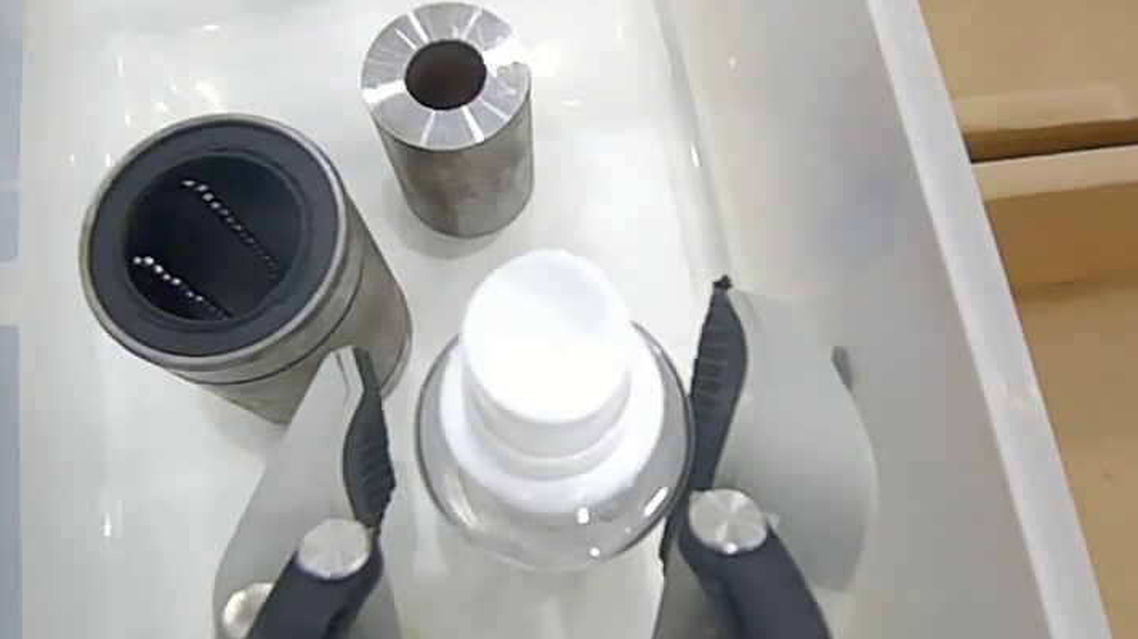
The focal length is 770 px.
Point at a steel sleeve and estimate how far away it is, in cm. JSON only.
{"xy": [456, 135], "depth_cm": 16.7}
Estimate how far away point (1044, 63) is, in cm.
22.5
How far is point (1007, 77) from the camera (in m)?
0.22
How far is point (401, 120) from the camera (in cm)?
16.8
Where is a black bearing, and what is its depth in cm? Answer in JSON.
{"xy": [234, 261], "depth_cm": 17.5}
